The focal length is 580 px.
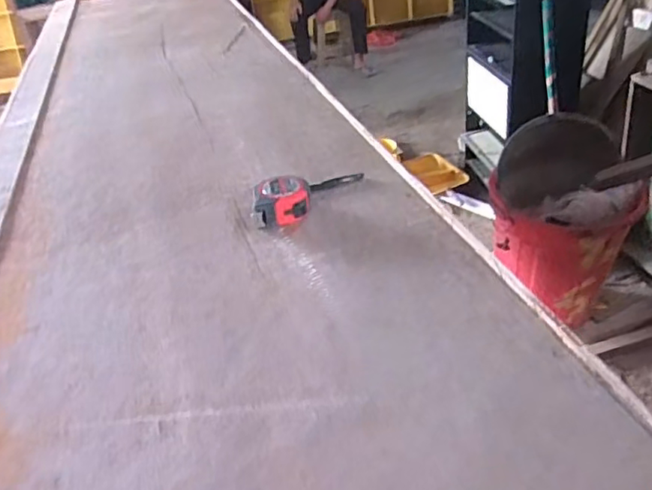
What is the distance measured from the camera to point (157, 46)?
138.3 cm

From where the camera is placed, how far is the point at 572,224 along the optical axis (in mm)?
2047

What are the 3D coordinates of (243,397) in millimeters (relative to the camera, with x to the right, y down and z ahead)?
(-64, 119, 447)

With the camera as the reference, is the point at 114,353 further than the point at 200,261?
No

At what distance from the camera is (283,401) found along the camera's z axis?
1.444 ft

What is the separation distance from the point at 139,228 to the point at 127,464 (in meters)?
0.330

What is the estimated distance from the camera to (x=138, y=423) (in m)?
0.432

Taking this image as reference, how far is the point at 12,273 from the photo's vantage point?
0.620 m

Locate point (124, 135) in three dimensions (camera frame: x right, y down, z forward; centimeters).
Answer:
(-32.6, -17.7, 92.2)

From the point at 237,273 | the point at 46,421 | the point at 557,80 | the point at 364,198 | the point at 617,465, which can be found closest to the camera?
the point at 617,465

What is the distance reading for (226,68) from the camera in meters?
1.205

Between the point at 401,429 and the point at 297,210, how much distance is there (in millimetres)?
305

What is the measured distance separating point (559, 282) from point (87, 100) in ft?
5.528

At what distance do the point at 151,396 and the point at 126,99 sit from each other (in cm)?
76.9

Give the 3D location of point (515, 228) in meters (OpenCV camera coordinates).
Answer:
(0.673, -0.058, 2.103)

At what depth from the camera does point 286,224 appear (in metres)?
0.646

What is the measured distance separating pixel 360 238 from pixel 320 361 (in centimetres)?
18.8

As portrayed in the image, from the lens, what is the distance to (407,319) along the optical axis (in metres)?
0.508

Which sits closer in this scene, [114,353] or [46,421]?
[46,421]

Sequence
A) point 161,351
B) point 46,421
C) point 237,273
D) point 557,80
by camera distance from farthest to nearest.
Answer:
point 557,80, point 237,273, point 161,351, point 46,421

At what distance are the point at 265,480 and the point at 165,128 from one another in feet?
2.258

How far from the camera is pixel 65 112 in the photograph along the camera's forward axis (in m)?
1.044
